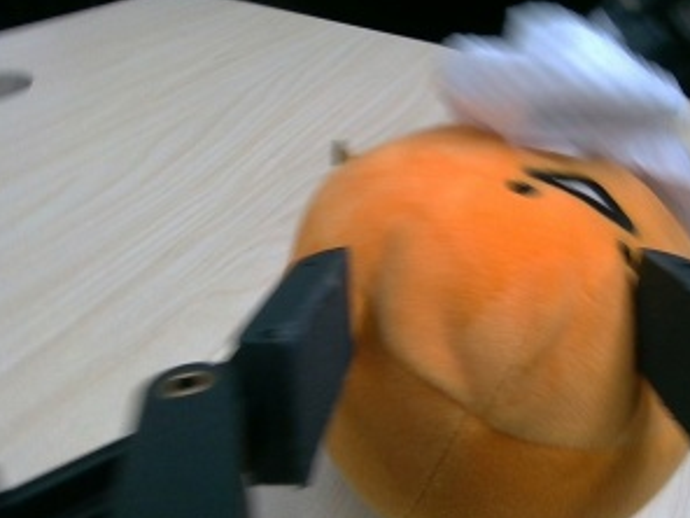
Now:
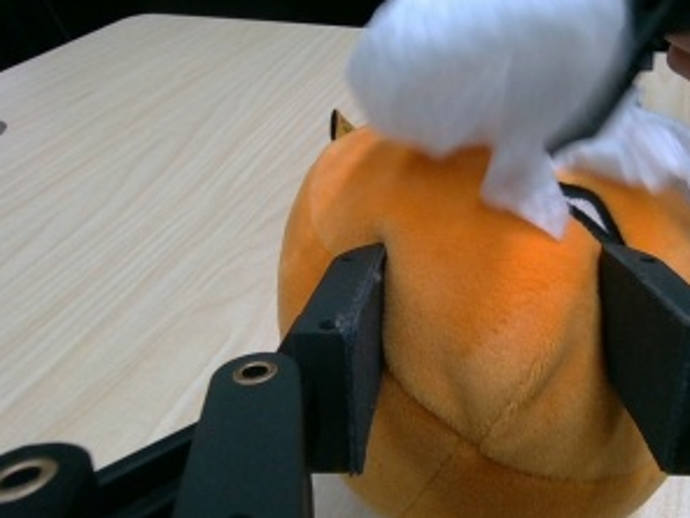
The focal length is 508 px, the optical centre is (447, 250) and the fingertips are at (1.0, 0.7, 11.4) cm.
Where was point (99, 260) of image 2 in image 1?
[115, 230]
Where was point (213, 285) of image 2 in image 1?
[230, 271]
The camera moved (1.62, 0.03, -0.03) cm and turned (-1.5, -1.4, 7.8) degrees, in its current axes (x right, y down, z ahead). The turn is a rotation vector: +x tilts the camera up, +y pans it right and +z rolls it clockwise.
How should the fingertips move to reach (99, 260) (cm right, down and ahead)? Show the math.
Same point in image 1: (115, 230)
Lens distortion: small
Without the rotation = (115, 230) rotated by (1.5, 1.4, -7.8) degrees = (132, 261)
Disparity in x = 132 - 99 = 33 px
Pixels from centre = 132 - 447 = -315 px
Depth = (focal length * move right - pixels from centre * move ahead) / disparity = (508 * 1.62 - (-315) * (-0.03)) / 33 = (822.96 - 9.45) / 33 = 813.51 / 33 = 24.7 cm
Right of the camera ≈ -17.1 cm
Down from the camera ≈ 0.5 cm
Offset = (right, down, depth) - fingertips = (-17.1, 0.5, 24.7) - (1.0, 0.7, 11.4) = (-18.1, -0.2, 13.3) cm
Is that point where the fingertips would close? no
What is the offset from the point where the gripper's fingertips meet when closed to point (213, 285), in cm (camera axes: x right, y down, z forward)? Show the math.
Same point in image 1: (230, 271)
Lens distortion: small
Without the rotation = (230, 271) rotated by (1.5, 1.4, -7.8) degrees = (249, 286)
Disparity in x = 249 - 213 = 36 px
Pixels from centre = 249 - 447 = -198 px
Depth = (focal length * move right - pixels from centre * move ahead) / disparity = (508 * 1.62 - (-198) * (-0.03)) / 36 = (822.96 - 5.94) / 36 = 817.02 / 36 = 22.7 cm
Right of the camera = (x - centre x) * depth / focal length = (213 - 447) * 22.7 / 508 = -10.5 cm
Down from the camera = (y - centre y) * depth / focal length = (285 - 250) * 22.7 / 508 = 1.6 cm
Offset = (right, down, depth) - fingertips = (-10.5, 1.6, 22.7) - (1.0, 0.7, 11.4) = (-11.5, 0.9, 11.3) cm
Is that point where the fingertips would close? no
